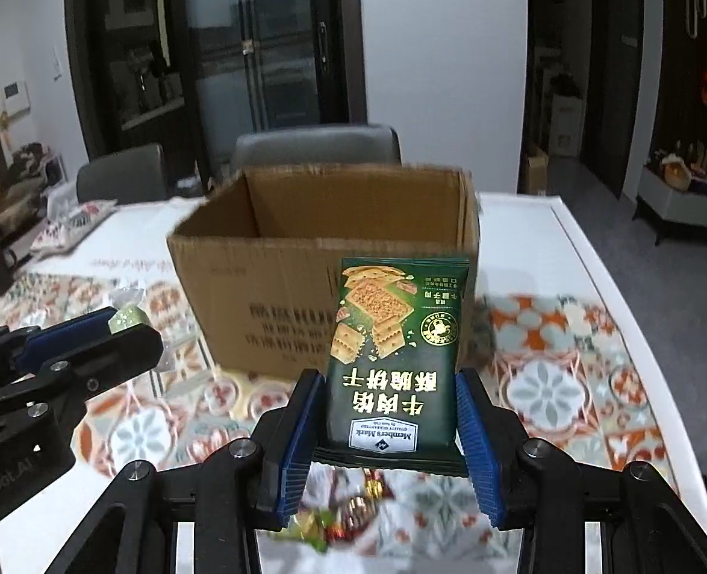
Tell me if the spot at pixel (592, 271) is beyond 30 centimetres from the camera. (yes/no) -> yes
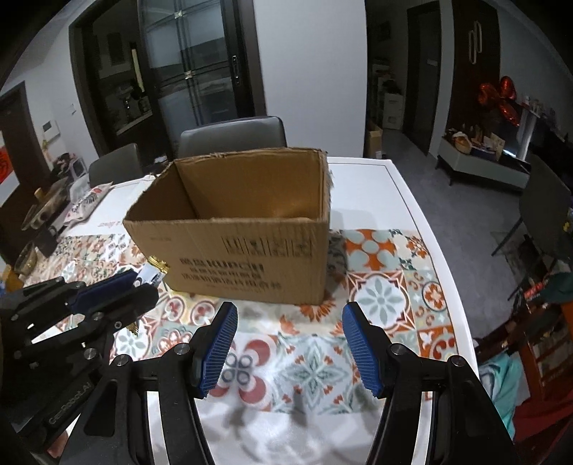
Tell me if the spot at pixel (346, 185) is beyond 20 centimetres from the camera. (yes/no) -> yes
